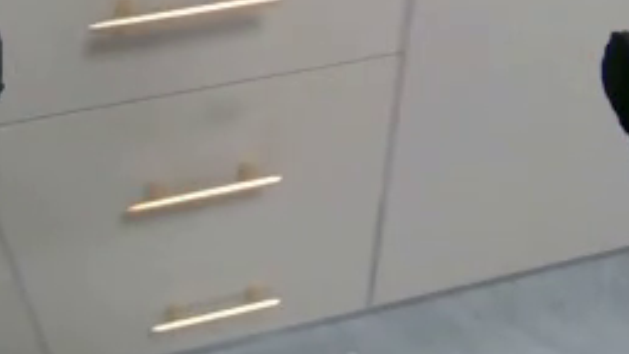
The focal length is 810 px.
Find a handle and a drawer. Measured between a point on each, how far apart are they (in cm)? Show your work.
Handle: pixel (249, 183), depth ≈ 80.8 cm
Drawer: pixel (114, 266), depth ≈ 86.9 cm
Difference in the image plane ≈ 17.5 cm
Depth difference = 86.9 − 80.8 = 6.1 cm
Straight-line distance = √(difference in the image plane² + depth difference²) = √(17.5² + 6.1²) = 18.5 cm
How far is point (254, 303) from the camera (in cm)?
98.1
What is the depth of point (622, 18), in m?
0.81
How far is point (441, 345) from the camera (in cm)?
111.9
